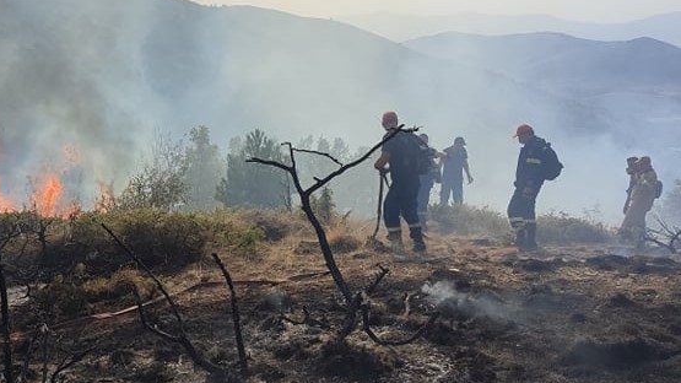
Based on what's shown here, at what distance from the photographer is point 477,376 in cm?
493

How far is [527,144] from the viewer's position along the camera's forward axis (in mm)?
12057

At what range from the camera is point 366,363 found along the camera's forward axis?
194 inches

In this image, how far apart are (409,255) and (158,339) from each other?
4679 mm

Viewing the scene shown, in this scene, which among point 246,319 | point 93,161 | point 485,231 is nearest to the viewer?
point 246,319

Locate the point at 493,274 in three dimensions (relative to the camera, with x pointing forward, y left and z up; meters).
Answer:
(8.30, -1.86, -1.02)

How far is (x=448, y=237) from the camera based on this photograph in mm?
13958

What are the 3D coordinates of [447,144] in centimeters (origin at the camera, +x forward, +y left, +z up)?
(7869, -1232, 558)

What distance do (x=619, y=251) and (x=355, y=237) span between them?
18.4 feet

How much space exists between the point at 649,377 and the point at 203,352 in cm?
333

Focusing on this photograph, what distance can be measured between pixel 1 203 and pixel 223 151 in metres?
54.0

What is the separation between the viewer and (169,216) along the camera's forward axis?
852 cm

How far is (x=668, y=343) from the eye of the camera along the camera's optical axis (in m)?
5.73

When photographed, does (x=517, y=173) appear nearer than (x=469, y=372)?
No

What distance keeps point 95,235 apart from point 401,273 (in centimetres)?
394

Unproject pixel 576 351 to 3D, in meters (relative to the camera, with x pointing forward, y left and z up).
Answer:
(5.42, -1.83, -1.27)

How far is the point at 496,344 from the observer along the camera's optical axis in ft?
18.8

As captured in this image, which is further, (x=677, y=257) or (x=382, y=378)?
(x=677, y=257)

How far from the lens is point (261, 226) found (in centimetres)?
1104

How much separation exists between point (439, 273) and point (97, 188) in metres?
30.8

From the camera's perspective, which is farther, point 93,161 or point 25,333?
point 93,161

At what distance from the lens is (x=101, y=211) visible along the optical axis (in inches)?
399

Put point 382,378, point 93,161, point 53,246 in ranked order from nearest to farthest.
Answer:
point 382,378 < point 53,246 < point 93,161
